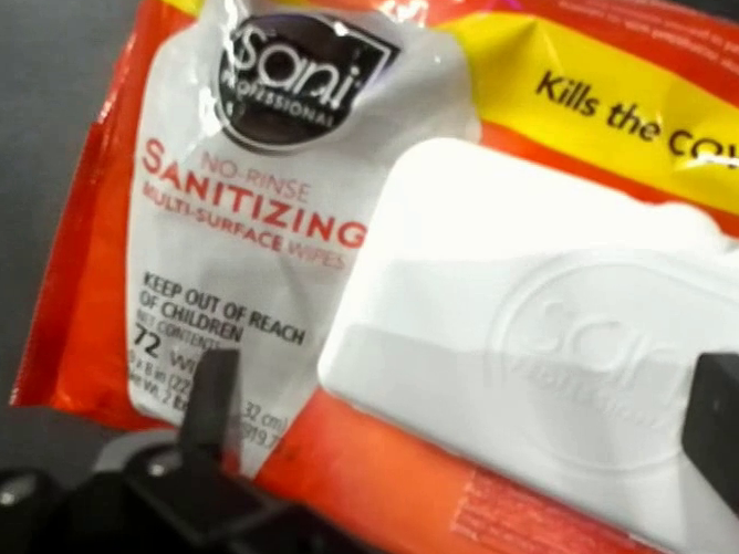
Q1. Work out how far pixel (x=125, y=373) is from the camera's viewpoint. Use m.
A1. 0.202 meters

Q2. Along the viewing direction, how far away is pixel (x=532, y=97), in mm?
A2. 166 millimeters

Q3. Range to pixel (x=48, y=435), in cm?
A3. 26.1 centimeters

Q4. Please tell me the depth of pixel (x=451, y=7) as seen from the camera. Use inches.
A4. 6.5 inches

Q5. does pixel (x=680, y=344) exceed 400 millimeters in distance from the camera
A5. No

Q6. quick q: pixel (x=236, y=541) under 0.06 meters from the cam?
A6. No

